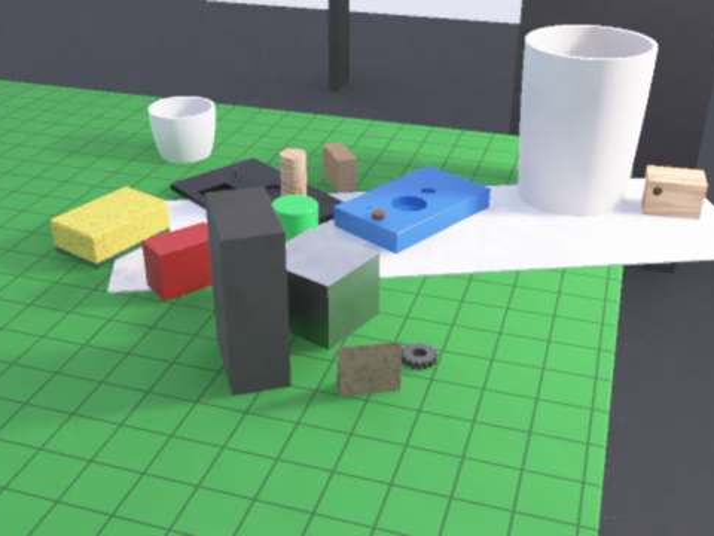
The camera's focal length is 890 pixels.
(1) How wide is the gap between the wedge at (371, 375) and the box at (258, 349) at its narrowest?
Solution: 3.8 cm
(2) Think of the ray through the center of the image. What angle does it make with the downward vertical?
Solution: 61 degrees
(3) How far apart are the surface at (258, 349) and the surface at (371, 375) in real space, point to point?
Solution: 9.3 cm
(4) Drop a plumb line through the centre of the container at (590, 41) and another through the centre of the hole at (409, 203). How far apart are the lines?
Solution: 21.1 cm
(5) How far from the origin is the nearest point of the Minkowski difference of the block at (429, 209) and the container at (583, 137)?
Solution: 4.4 cm
